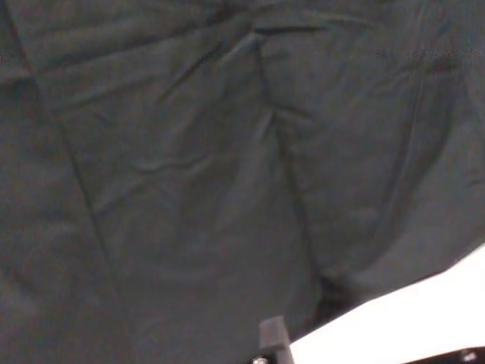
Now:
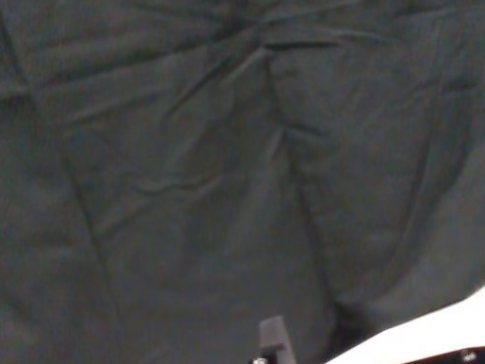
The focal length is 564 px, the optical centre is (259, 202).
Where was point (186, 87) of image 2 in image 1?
[180, 70]
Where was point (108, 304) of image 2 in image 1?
[108, 276]
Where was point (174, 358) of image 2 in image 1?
[170, 327]
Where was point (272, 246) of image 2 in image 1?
[262, 222]
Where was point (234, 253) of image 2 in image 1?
[226, 229]
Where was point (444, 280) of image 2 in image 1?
[425, 254]
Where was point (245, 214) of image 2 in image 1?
[236, 192]
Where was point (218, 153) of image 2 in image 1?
[211, 134]
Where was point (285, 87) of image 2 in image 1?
[275, 70]
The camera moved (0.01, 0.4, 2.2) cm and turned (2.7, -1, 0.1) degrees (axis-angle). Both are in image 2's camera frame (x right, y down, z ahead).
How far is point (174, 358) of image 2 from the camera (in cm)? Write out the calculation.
Match in image 1: (170, 327)
Lens distortion: small
Without the rotation = (170, 327) rotated by (-2.7, 1, -0.1) degrees = (179, 355)
Shift in x = 179 - 174 = 5 px, too small to triangulate
Depth by eye ≈ 40.2 cm
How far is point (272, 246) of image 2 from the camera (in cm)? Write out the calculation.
Match in image 1: (262, 222)
Lens distortion: small
Without the rotation = (262, 222) rotated by (-2.7, 1, -0.1) degrees = (272, 249)
Shift in y = 249 - 246 = 3 px, too small to triangulate
Depth by eye ≈ 43.7 cm
